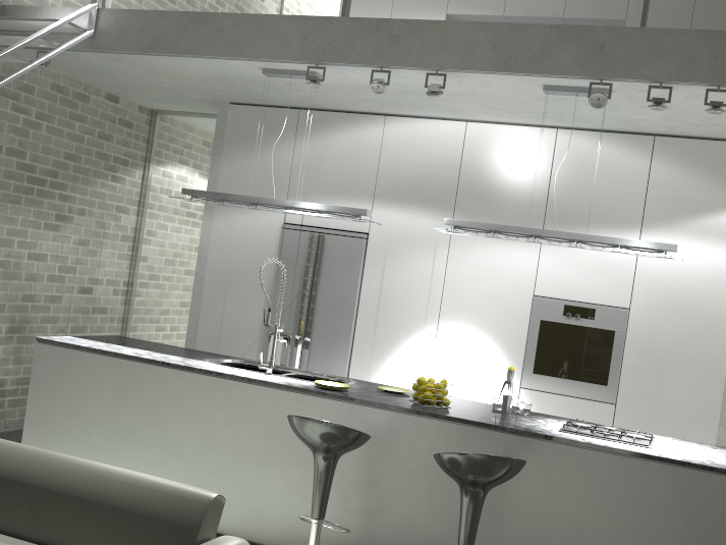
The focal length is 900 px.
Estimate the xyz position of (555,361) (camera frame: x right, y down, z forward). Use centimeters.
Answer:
(143, 66, 668)

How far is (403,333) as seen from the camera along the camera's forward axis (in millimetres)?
7098

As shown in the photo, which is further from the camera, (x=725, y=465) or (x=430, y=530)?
(x=430, y=530)

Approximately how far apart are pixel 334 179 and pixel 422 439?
115 inches

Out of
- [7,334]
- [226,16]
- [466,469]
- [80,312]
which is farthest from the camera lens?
[80,312]

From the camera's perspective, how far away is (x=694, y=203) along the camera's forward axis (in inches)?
252

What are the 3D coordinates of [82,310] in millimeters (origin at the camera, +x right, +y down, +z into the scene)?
(-2530, 341, 8157)

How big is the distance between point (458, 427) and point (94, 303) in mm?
4516

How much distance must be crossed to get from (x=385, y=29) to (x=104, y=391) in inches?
115

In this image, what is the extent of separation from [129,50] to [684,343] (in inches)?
174

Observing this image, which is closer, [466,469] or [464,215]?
[466,469]

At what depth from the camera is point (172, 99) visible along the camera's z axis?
803 cm

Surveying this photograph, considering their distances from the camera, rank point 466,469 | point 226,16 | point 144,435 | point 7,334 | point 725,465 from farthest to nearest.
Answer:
point 7,334, point 226,16, point 144,435, point 725,465, point 466,469

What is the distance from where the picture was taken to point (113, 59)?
6.66 m

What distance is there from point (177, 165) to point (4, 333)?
233 centimetres

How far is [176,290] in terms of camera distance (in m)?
8.57

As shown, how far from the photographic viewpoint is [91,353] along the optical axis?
5.82 meters

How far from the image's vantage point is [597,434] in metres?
5.04

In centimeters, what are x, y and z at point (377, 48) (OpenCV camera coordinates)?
(9, -141, 569)

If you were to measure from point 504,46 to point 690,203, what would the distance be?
6.52ft

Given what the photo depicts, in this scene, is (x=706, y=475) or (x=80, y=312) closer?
(x=706, y=475)

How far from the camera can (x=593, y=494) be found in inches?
185

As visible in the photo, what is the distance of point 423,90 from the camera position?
6203 millimetres
